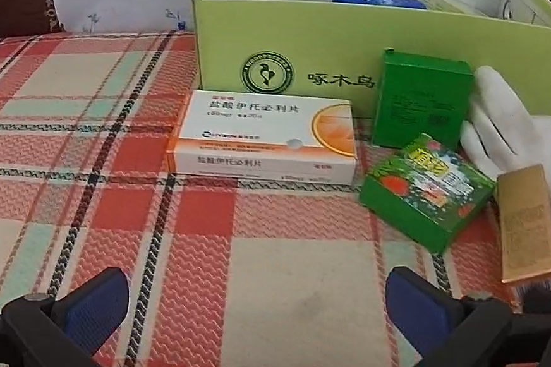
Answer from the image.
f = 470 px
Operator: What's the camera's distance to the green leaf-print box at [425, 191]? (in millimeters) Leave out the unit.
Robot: 249
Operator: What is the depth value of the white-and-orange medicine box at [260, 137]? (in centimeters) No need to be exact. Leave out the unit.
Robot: 29
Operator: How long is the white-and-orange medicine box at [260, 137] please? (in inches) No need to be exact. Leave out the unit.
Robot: 4
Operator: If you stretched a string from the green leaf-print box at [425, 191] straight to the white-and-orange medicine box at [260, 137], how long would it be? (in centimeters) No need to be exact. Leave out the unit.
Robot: 10
